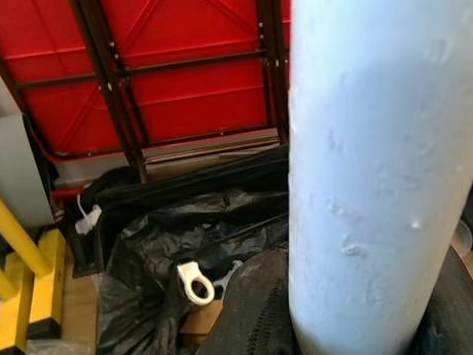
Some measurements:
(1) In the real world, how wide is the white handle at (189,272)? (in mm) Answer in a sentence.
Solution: The width of the white handle at (189,272) is 52 mm.
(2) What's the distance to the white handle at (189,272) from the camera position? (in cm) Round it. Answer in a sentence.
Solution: The depth of the white handle at (189,272) is 82 cm.
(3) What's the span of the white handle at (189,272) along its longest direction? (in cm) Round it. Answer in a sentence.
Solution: From one end to the other, the white handle at (189,272) is roughly 9 cm.
